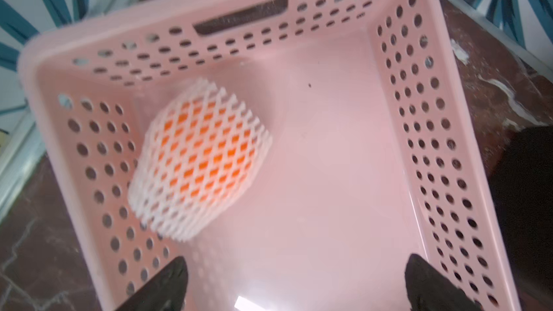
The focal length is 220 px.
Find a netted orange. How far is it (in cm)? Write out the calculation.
Position in the image: (200, 163)
Endpoints: (152, 121), (233, 202)
Size in the image = √((233 − 152)² + (202 − 121)²) = 115 px
Physical size ≈ 7.8 cm
Distance from the camera = focal length × physical size ÷ size in the image = 220 × 7.8 ÷ 115 = 14.9 cm
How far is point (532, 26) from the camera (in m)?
0.242
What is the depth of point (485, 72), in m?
0.242
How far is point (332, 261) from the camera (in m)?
0.223
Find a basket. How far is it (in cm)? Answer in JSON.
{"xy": [425, 120], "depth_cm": 17.6}
